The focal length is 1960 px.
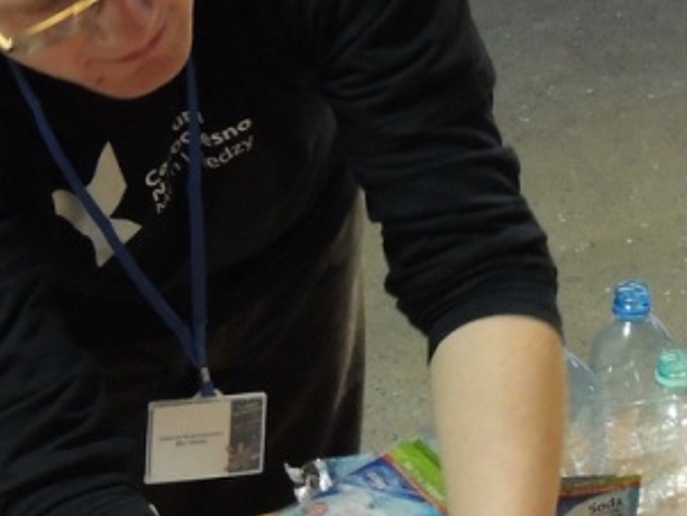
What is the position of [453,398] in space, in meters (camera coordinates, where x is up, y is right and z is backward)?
(-0.11, 0.09, -1.60)

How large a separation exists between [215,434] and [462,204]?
0.39 meters

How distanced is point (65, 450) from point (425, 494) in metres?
0.33

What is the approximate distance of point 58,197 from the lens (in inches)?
67.7

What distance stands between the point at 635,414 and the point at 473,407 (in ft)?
1.20

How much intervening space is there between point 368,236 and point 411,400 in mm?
708

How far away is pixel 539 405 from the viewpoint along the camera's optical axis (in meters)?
1.57

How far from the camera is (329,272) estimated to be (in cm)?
208

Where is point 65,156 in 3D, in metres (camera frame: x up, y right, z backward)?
(0.09, -0.23, -1.67)

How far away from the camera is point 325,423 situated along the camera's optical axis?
221cm

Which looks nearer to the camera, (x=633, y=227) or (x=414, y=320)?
(x=414, y=320)

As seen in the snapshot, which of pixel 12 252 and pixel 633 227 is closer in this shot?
pixel 12 252

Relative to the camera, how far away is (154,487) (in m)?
2.14

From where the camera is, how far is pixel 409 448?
1789 mm

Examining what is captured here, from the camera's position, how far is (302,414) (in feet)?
7.11

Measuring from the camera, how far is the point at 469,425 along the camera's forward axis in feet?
5.15

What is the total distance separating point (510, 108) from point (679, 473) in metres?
2.73

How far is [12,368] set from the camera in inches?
62.1

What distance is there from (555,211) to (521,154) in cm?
22

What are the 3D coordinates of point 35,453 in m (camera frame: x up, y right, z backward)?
(-0.15, -0.24, -1.57)
